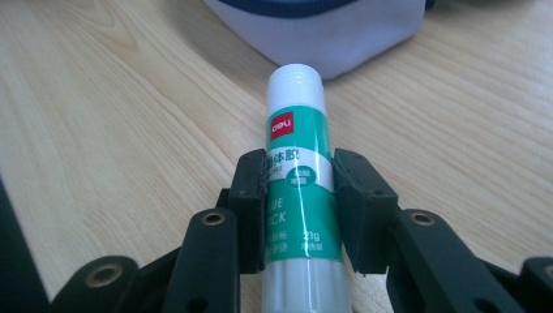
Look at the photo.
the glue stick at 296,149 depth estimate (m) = 0.093
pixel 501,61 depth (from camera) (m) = 0.158
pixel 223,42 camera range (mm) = 189
